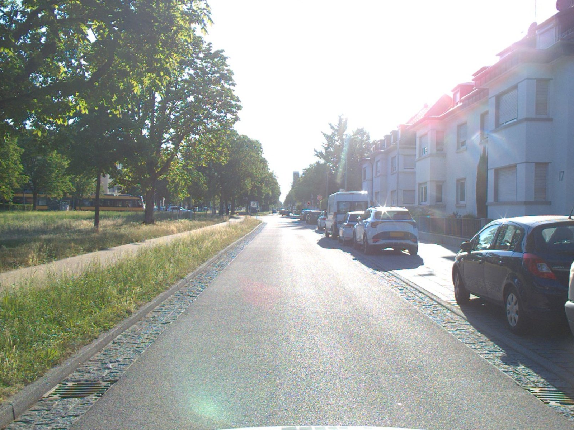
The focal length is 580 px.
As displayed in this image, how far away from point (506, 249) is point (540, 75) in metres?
16.4

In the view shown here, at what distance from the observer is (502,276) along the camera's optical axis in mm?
8057

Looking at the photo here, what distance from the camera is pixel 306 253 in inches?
794

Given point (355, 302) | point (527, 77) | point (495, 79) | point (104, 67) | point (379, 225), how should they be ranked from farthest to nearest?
point (495, 79)
point (527, 77)
point (379, 225)
point (104, 67)
point (355, 302)

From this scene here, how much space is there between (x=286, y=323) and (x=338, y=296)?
2.71 meters

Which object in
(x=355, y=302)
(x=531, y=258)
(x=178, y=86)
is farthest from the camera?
(x=178, y=86)

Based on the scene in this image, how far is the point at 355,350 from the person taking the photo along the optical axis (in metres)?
6.48

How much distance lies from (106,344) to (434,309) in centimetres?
524

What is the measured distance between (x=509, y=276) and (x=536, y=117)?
647 inches

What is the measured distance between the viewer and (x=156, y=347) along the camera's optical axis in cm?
651

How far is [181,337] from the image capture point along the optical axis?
276 inches

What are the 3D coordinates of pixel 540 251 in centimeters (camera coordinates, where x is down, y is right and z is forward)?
(44, 323, 731)

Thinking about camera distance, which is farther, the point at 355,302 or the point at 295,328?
the point at 355,302

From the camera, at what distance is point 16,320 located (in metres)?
6.89

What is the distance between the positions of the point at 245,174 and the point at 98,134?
1988 inches

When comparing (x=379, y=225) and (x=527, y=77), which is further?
(x=527, y=77)

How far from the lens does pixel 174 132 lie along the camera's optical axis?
32.2 m

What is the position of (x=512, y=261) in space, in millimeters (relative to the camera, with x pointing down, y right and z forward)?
(601, 3081, 7857)

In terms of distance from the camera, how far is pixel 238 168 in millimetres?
74312

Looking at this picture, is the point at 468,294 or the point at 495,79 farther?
the point at 495,79

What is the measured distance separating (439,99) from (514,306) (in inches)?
2011

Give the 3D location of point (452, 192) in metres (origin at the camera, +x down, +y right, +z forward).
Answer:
(-1.27, 10.09, 35.04)

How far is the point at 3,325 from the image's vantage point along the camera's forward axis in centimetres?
659
